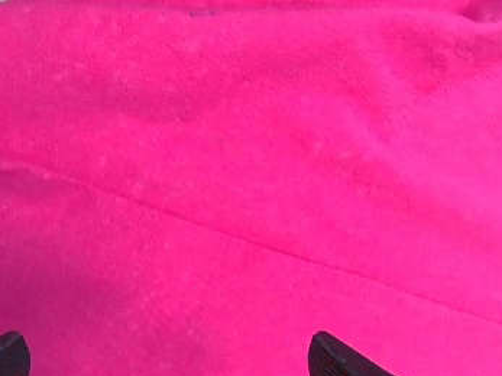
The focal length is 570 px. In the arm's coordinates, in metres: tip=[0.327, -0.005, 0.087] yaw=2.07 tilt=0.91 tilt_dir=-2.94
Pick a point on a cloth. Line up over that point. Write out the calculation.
Cloth: at (219, 142)
Spot straight below the gripper: (106, 318)
Error right in the image ≈ 0.045 m
Error up in the image ≈ 0.069 m
Image right, in the arm's axes = (cos(yaw), sin(yaw)) = (cos(2.07), sin(2.07)) = (-0.479, 0.878)
Image up, in the arm's axes = (-sin(yaw), cos(yaw)) = (-0.878, -0.479)
Move = error right × image right + error up × image up = 0.045 × (-0.479, 0.878) + 0.069 × (-0.878, -0.479) = (-0.082, 0.006) m
Target = tip + move = (0.327, -0.005) + (-0.082, 0.006) = (0.245, 0.001) m
Length of the move = √((-0.082)² + 0.006²) = 0.082 m
Already lined up (within 0.02 m)? 0.082 ≥ 0.02, so no
